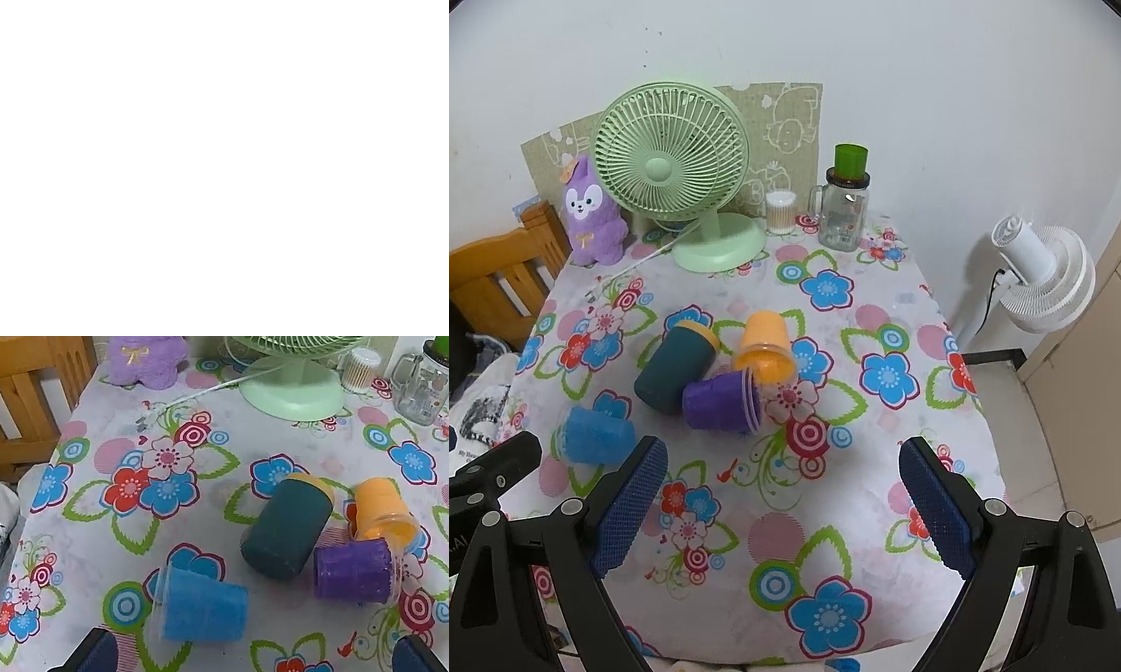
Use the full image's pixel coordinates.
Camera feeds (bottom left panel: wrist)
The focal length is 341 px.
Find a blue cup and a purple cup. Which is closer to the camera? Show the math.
Blue cup: pixel (203, 611), depth ≈ 27.7 cm
Purple cup: pixel (354, 571), depth ≈ 30.8 cm
Depths: 27.7 < 30.8
Answer: blue cup
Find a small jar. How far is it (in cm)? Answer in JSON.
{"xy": [361, 370], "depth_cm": 51.2}
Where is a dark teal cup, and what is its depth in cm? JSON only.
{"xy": [286, 526], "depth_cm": 33.4}
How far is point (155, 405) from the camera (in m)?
0.487
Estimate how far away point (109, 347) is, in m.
0.453
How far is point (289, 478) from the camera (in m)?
0.370
